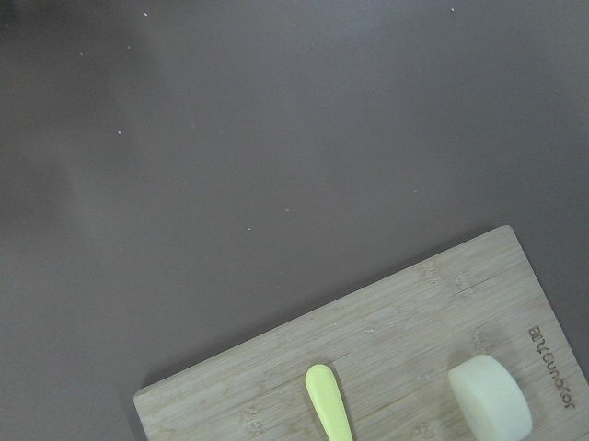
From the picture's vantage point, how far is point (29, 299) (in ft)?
1.025

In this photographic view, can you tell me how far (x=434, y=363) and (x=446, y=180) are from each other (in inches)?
5.79

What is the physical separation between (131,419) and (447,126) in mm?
339

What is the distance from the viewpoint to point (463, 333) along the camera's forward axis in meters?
0.324

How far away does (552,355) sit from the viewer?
0.329 m

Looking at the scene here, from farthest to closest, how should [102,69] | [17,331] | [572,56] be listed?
[572,56] → [102,69] → [17,331]

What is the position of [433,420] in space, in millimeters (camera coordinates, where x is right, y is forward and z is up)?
(101, 312, -145)

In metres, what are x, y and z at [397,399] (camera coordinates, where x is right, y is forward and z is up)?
(0.075, 0.312, -0.130)

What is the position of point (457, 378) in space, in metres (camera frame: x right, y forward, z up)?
(0.118, 0.309, -0.113)

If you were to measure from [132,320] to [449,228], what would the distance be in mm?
259

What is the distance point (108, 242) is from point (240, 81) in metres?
0.165

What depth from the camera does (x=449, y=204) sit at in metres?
0.354

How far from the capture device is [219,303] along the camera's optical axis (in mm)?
325

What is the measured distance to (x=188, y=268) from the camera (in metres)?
0.326

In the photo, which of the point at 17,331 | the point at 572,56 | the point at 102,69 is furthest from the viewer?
the point at 572,56

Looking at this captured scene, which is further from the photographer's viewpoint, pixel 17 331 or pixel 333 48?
pixel 333 48

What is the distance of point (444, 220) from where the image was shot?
0.351 meters

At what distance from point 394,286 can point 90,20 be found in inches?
12.67

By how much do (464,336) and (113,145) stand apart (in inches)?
12.10

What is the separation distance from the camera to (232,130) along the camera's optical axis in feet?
1.128

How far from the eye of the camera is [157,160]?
0.335 metres

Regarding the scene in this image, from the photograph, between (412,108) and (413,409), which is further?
(412,108)

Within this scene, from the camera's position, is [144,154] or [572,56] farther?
[572,56]
